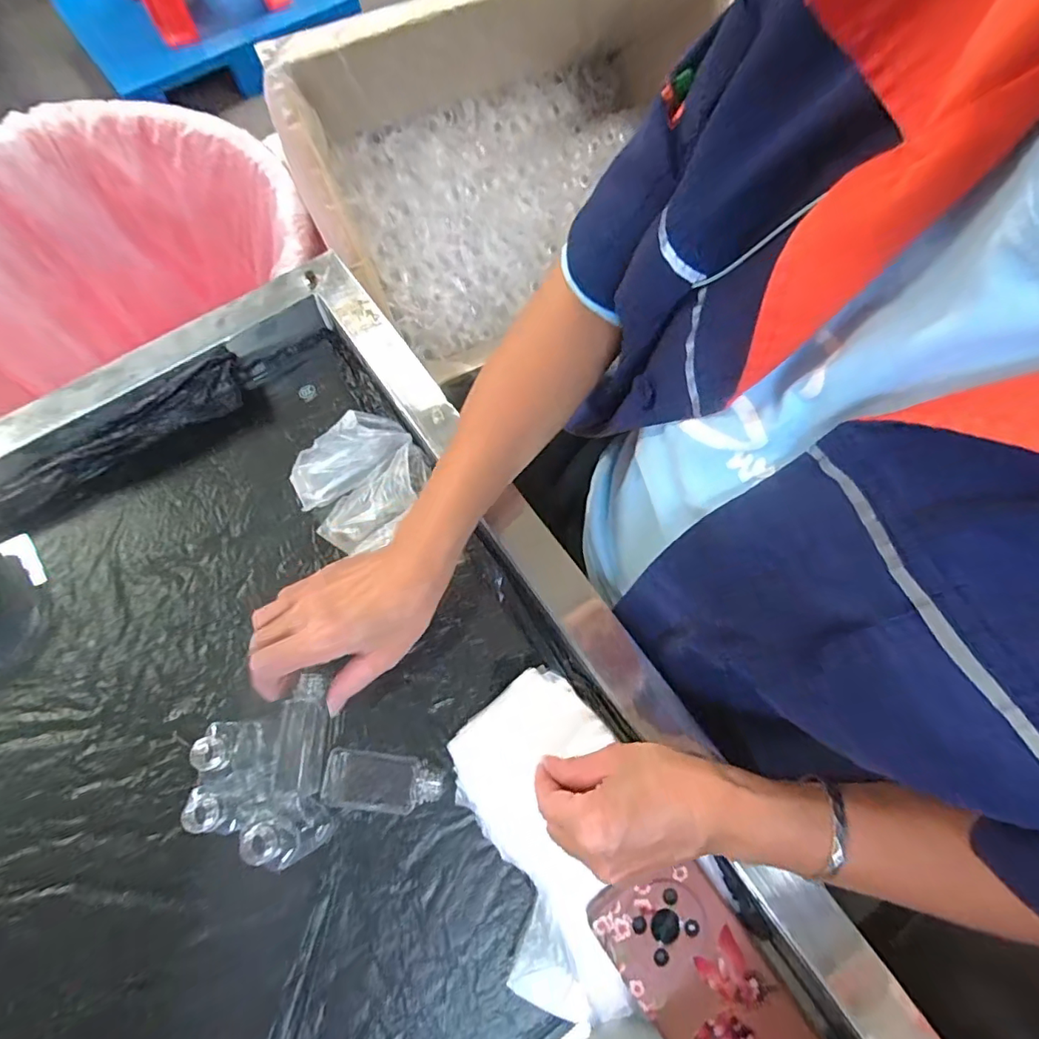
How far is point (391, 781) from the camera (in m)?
0.358
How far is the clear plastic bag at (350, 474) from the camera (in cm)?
43.5
